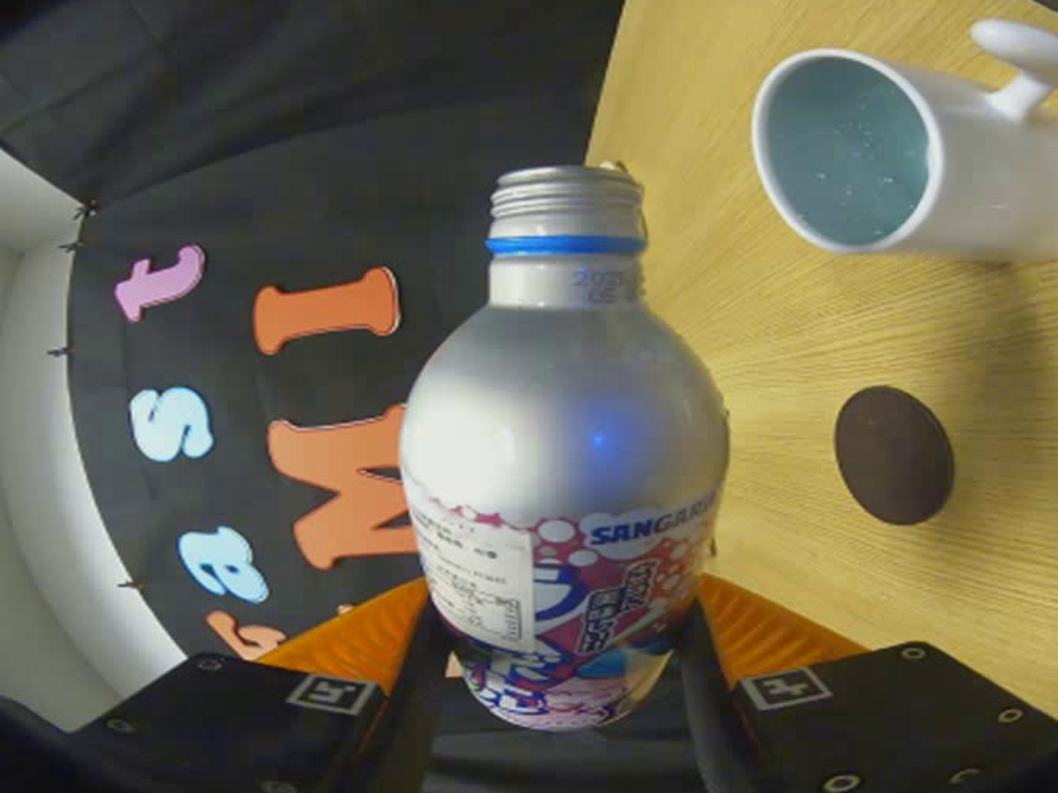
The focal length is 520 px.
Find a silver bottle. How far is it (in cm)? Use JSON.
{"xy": [562, 447], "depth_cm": 7.7}
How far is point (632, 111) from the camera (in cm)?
37.3
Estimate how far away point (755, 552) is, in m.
0.357
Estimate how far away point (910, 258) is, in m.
0.142
